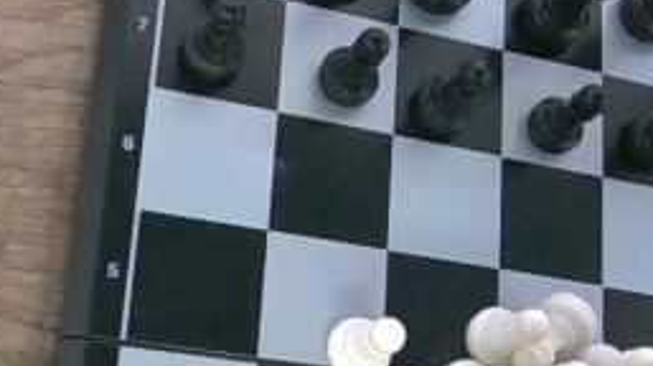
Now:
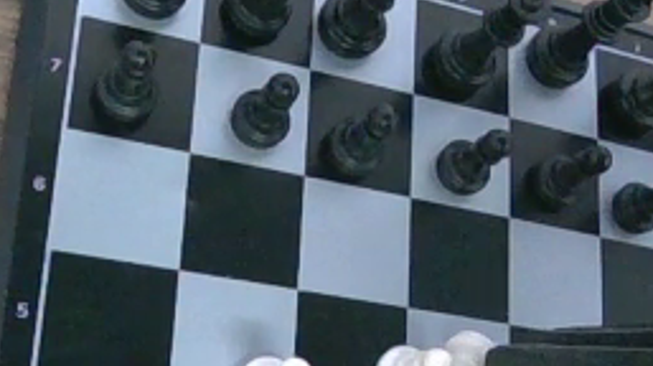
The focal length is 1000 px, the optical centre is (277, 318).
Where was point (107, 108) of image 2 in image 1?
[195, 66]
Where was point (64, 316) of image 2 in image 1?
[154, 276]
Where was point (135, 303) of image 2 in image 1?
[225, 263]
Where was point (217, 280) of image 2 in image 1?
[306, 240]
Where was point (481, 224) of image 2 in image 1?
[573, 184]
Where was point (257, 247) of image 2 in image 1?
[346, 207]
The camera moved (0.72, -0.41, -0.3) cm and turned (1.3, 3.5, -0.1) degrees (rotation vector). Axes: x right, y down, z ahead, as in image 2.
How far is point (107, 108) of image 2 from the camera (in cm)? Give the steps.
In image 1: (195, 66)
Lens distortion: small
Corrected for the turn = (195, 66) rotated by (-1.3, -3.5, 0.1) degrees = (134, 88)
Disparity in x = 134 - 107 = 27 px
Pixels from centre = 134 - 277 = -143 px
Depth = (focal length * move right - pixels from centre * move ahead) / disparity = (1000 * 0.72 - (-143) * (-0.3)) / 27 = (720 - 42.9) / 27 = 677.1 / 27 = 25.1 cm
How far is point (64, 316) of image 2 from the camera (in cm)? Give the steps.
In image 1: (154, 276)
Lens distortion: small
Corrected for the turn = (154, 276) rotated by (-1.3, -3.5, 0.1) degrees = (92, 298)
Disparity in x = 92 - 64 = 28 px
Pixels from centre = 92 - 277 = -185 px
Depth = (focal length * move right - pixels from centre * move ahead) / disparity = (1000 * 0.72 - (-185) * (-0.3)) / 28 = (720 - 55.5) / 28 = 664.5 / 28 = 23.7 cm
